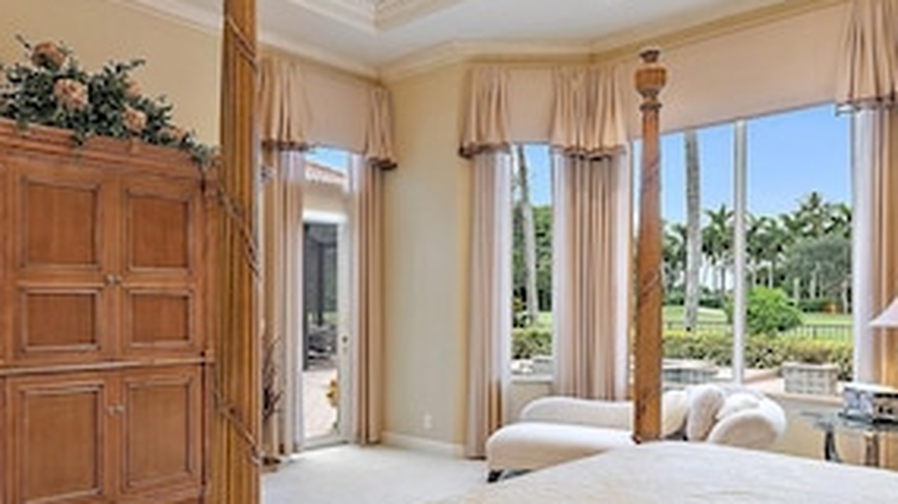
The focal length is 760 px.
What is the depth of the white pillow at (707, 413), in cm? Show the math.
Opposite edges: (714, 385), (690, 441)
Real size ~ 36.3 cm
Size in the image = sqrt((714 - 690)**2 + (441 - 385)**2) = 61 px
Distance from the camera = focal length * real size / size in the image = 760 * 36.3 / 61 = 452.3 cm
